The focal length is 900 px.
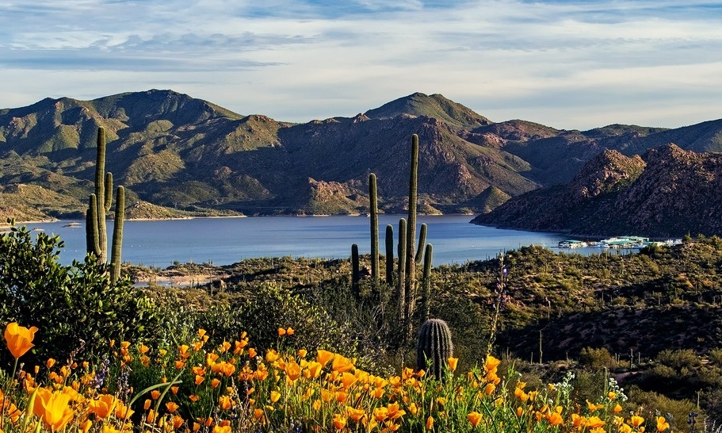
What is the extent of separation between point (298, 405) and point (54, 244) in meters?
4.36

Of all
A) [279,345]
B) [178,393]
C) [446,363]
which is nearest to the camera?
[446,363]

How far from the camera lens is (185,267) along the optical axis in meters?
56.7

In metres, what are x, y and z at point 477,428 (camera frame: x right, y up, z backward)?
(0.55, -1.01, -4.22)

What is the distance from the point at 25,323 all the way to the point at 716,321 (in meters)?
21.8

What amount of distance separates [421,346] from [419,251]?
10011 mm

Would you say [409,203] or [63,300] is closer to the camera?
[63,300]

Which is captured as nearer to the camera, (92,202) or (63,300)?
(63,300)

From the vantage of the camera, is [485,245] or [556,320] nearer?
[556,320]

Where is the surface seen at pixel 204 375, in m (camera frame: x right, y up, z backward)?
(-1.00, -1.02, -5.66)

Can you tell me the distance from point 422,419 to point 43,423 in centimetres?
237

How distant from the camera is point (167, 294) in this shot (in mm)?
20854

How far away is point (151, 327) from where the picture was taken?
7.59 meters

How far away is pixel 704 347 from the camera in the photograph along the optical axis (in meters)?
22.4

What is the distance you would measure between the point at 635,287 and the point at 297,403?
1136 inches

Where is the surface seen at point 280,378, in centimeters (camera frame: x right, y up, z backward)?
(-46, -94, -515)

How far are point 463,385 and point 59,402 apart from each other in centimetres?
354

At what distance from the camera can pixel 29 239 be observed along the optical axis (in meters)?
7.99

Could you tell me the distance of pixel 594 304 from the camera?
1145 inches

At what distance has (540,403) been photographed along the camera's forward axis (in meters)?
4.97

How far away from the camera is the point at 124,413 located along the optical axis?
3.20 metres

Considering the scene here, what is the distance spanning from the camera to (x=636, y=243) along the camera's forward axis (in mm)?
55703

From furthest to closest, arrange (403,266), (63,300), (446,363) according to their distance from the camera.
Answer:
1. (403,266)
2. (63,300)
3. (446,363)
